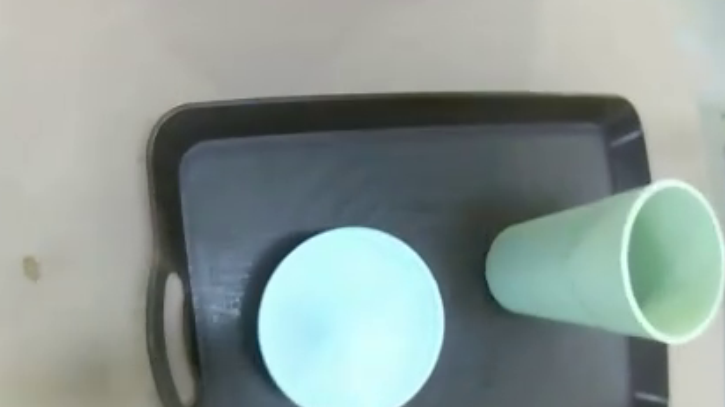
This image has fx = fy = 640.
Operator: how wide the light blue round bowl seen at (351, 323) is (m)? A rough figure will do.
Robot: 0.12
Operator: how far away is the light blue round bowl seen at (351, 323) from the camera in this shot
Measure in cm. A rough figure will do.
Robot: 37
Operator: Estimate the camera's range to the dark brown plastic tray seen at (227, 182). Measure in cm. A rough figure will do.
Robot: 41
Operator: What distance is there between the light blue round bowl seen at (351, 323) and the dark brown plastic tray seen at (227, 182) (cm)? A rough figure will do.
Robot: 12
